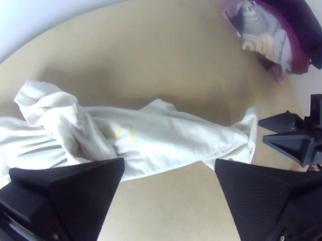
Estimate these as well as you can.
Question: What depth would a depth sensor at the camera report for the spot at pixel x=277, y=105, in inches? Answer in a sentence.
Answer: The spot at pixel x=277, y=105 is at a depth of 14.5 inches.

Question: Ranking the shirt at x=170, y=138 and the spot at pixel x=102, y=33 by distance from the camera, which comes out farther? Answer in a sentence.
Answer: Of the shirt at x=170, y=138 and the spot at pixel x=102, y=33, the more distant from the viewpoint is the spot at pixel x=102, y=33.

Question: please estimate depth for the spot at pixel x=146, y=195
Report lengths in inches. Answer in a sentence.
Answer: The picture puts the spot at pixel x=146, y=195 at a depth of 9.5 inches.

